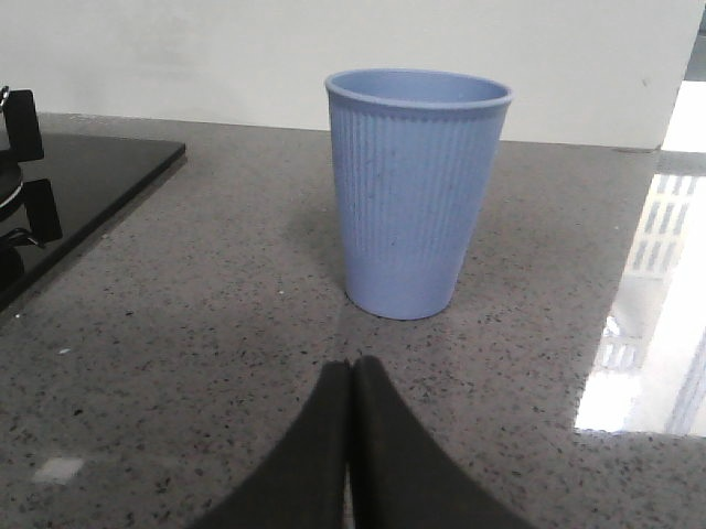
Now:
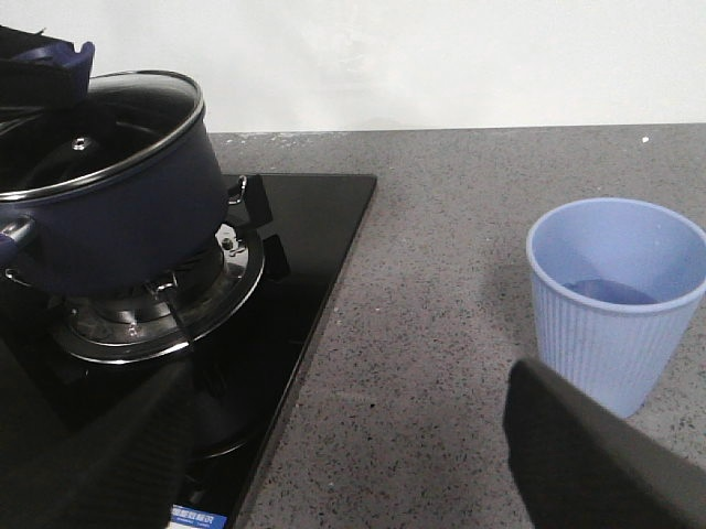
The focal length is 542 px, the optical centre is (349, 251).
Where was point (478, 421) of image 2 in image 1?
[265, 322]
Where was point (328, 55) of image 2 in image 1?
[144, 28]
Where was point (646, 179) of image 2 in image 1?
hidden
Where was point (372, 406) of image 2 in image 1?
[129, 314]
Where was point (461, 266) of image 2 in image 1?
[268, 210]
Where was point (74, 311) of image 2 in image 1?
out of view
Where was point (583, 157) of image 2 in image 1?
hidden
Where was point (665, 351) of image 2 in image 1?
[467, 195]
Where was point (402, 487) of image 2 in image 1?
[149, 385]
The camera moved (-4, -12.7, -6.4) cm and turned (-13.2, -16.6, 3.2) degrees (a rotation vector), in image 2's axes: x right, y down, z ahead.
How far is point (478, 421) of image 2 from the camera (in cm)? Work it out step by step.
Same point in image 1: (265, 322)
Lens distortion: small
Without the rotation = (265, 322) rotated by (13.2, 16.6, -3.2) degrees = (424, 196)
Parallax in y = 196 - 421 = -225 px
Pixels from centre = 196 - 251 = -55 px
Depth = (focal length * move down - pixels from centre * move ahead) / parallax = (542 * (-12.7) - (-55) * (-6.4)) / (-225) = (-6883.4 - 352) / (-225) = -7235.4 / (-225) = 32.2 cm
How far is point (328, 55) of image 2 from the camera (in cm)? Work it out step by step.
Same point in image 1: (144, 28)
Lens distortion: small
Without the rotation = (144, 28) rotated by (13.2, 16.6, -3.2) degrees = (280, -105)
Parallax in y = -105 - 55 = -160 px
Pixels from centre = -105 - 251 = -356 px
Depth = (focal length * move down - pixels from centre * move ahead) / parallax = (542 * (-12.7) - (-356) * (-6.4)) / (-160) = (-6883.4 - 2278.4) / (-160) = -9161.8 / (-160) = 57.3 cm
